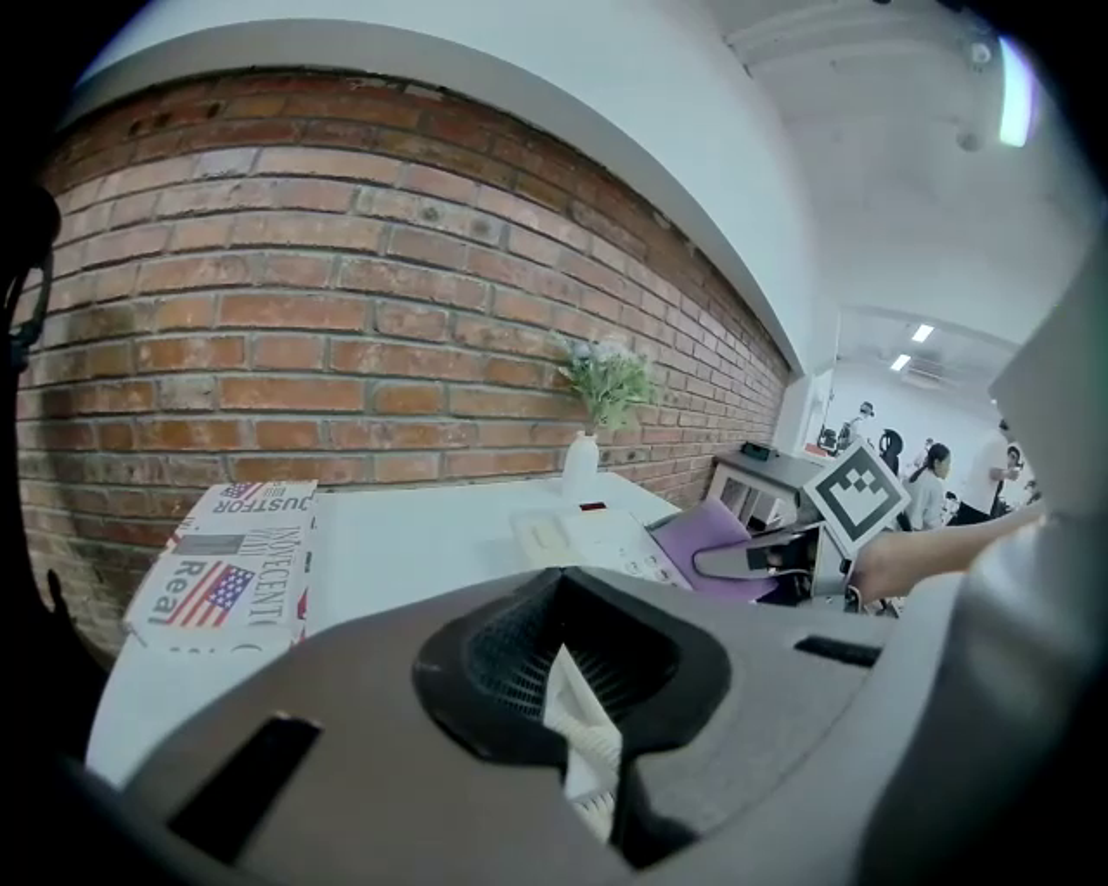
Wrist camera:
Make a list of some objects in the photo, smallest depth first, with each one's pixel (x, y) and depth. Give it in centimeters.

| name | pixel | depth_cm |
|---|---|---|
| green artificial plant | [611, 379] | 46.4 |
| white vase | [580, 466] | 47.3 |

